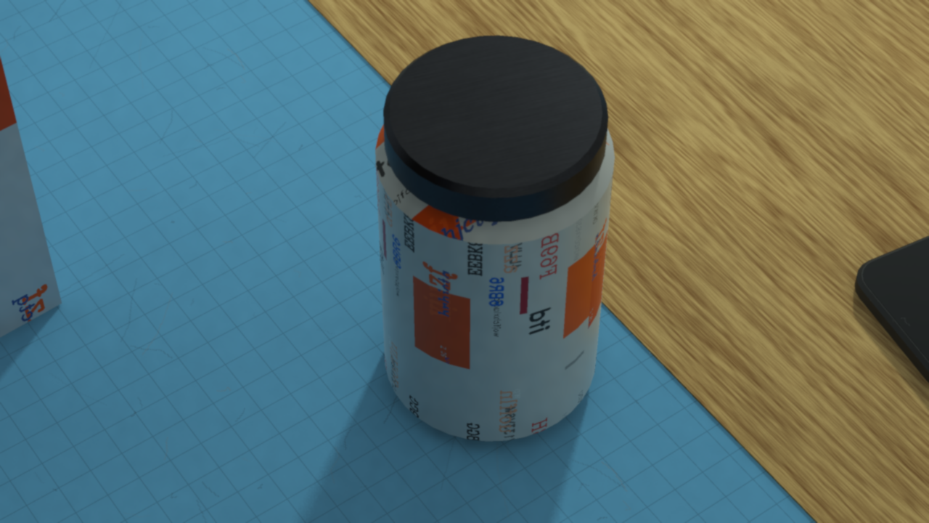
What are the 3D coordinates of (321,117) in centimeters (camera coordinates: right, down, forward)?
(-5.8, -5.8, 78.4)

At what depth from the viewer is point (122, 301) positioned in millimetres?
723

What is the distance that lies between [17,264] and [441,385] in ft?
0.525

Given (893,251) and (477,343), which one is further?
(893,251)

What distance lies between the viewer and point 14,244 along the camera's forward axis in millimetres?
684

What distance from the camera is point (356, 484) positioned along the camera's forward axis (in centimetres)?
67.2

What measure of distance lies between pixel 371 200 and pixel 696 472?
0.171 meters

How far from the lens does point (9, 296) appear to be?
0.700m

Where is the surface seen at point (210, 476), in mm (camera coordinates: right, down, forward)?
(-88, 74, 674)

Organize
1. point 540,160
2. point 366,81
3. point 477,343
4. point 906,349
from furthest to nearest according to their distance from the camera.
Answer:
point 366,81
point 906,349
point 477,343
point 540,160

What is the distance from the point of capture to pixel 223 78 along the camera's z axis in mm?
798

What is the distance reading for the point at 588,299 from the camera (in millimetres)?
642

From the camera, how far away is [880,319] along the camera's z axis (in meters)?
0.713

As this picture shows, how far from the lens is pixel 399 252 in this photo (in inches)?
24.46

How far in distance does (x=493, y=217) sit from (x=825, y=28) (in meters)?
0.280

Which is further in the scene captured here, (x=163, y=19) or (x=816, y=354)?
(x=163, y=19)

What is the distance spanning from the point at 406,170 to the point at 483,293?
0.160ft
